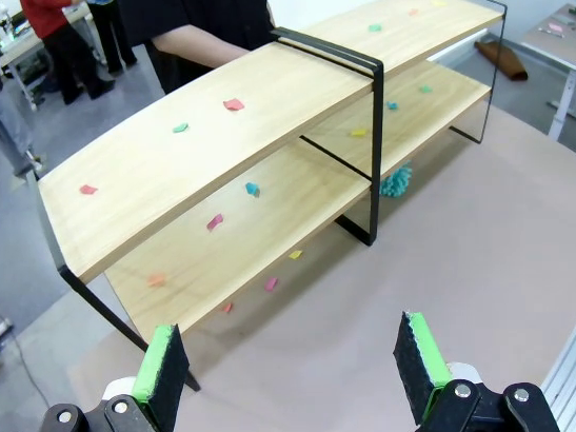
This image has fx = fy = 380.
(1) what depth is the spot at x=121, y=106 at
1: 135.4cm
2: 282.7cm
Solution: 2
(2) Order the spot at x=403, y=47 and the spot at x=232, y=121 by distance to the camera: which is closest?
1: the spot at x=232, y=121
2: the spot at x=403, y=47
Solution: 1
(3) What's the straight distance from the spot at x=121, y=106 over to the spot at x=403, y=47?
1: 427.5cm
2: 285.7cm
Solution: 2
(4) What's farther from the viewpoint: the spot at x=223, y=423 or the spot at x=549, y=24?
1: the spot at x=223, y=423
2: the spot at x=549, y=24
Solution: 2
(5) At what distance from the camera does the spot at x=353, y=394 appear?
1: 147.9cm
2: 52.5cm
3: 88.1cm
4: 31.3cm
Solution: 2
(6) In this picture, how far from the camera is the spot at x=46, y=334?
1: 266.2cm
2: 159.2cm
Solution: 2
